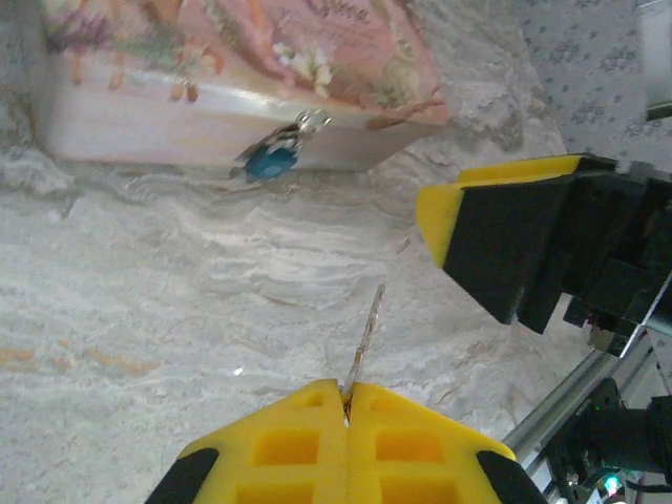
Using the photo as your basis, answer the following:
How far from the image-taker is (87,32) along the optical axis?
150 millimetres

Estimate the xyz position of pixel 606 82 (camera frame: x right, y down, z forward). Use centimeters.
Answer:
(43.9, -28.2, 67.5)

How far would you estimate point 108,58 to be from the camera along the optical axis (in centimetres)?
15.2

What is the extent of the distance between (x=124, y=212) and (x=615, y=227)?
229 millimetres

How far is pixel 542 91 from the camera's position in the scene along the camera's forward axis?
2.221ft

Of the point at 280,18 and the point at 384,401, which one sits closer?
the point at 384,401

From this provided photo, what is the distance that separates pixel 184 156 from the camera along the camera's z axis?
0.795ft

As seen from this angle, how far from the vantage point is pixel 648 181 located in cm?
14.0

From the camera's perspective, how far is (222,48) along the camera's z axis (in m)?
0.188

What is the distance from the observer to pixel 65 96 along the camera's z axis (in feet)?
0.539

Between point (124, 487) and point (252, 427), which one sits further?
point (124, 487)

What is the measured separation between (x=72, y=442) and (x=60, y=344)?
0.045 metres

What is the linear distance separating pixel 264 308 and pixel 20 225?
0.133m

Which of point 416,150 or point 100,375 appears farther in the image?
point 416,150

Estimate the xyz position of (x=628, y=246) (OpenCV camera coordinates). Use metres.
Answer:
(0.098, -0.002, 0.139)

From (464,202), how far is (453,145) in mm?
321

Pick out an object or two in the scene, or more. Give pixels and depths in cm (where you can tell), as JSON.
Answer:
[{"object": "padlock", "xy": [274, 160], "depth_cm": 25.2}, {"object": "thin key", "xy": [364, 335]}]

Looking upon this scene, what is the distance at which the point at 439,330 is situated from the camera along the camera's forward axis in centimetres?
36.1
